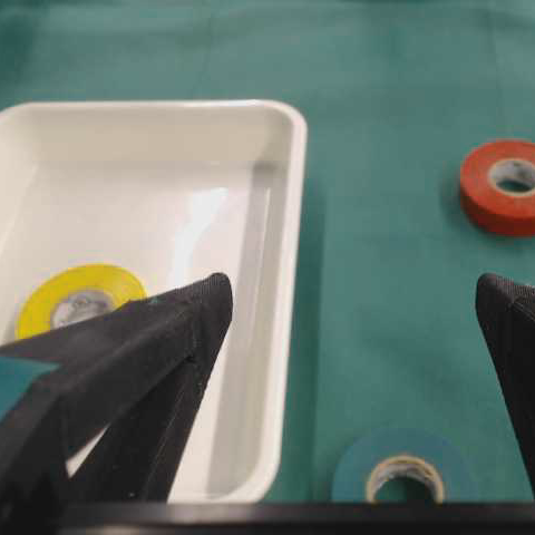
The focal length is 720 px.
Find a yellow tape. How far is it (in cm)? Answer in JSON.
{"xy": [84, 292], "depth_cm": 42.9}
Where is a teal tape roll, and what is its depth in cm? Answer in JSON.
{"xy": [389, 454], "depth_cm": 36.7}
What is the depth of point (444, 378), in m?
0.409
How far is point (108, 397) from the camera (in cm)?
10.7
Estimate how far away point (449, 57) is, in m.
0.605
